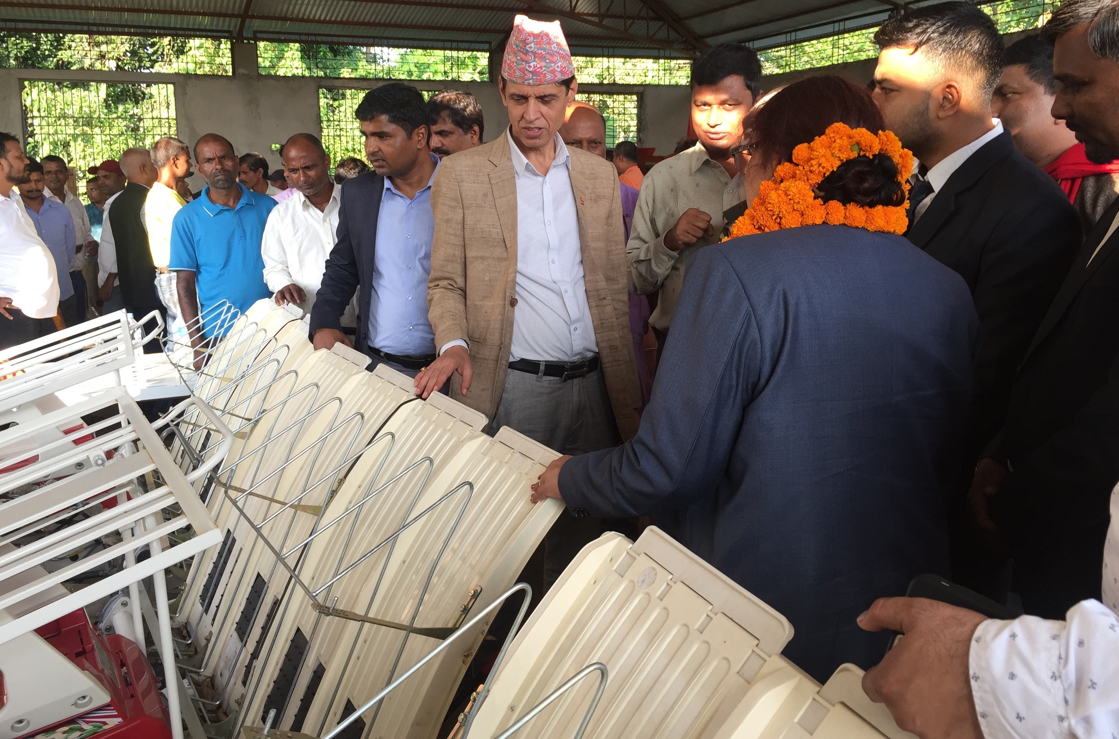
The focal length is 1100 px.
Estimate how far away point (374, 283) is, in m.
2.98
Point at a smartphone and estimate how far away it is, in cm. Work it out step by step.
Position in the image: (952, 598)
Opposite edges: (905, 594), (1021, 614)
Size in the image = √((1021 - 905)² + (614 - 594)²) = 118 px
Real size ≈ 11.8 cm
Distance = focal length × real size / size in the image = 1100 × 11.8 / 118 = 110.0 cm
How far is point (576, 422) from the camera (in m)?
2.59
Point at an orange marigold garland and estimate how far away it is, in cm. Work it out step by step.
Position in the image: (810, 172)
Opposite edges: (734, 221), (911, 157)
Size in the image = √((911 - 734)² + (221 - 157)²) = 188 px
Real size ≈ 26.6 cm
Distance = focal length × real size / size in the image = 1100 × 26.6 / 188 = 155.6 cm
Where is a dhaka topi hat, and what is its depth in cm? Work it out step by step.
Position in the image: (536, 53)
Opposite edges: (509, 34), (573, 76)
Size in the image = √((573 - 509)² + (76 - 34)²) = 77 px
Real size ≈ 17.3 cm
Distance = focal length × real size / size in the image = 1100 × 17.3 / 77 = 247.1 cm
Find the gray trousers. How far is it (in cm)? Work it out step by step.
Position in the image: (563, 434)
Opposite edges: (554, 378), (558, 577)
Size in the image = √((558 - 554)² + (577 - 378)²) = 199 px
Real size ≈ 46.7 cm
Distance = focal length × real size / size in the image = 1100 × 46.7 / 199 = 258.1 cm
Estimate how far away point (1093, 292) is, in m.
1.69
